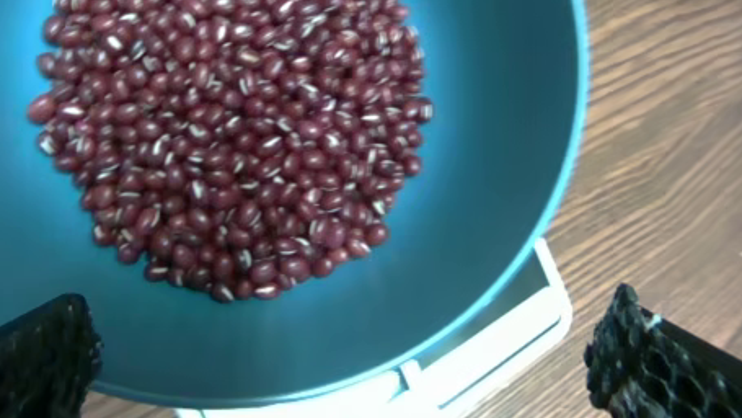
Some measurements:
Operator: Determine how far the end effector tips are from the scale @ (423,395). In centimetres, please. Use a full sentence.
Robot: The scale @ (423,395) sits 12.1 cm from the gripper's fingertips.
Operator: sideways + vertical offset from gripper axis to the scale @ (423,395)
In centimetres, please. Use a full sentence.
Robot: To line the gripper up with the scale @ (423,395) in its own frame, it should move 2.6 cm right and 10.0 cm down.
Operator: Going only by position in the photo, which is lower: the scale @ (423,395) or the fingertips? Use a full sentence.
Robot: The scale @ (423,395) is lower in the photo.
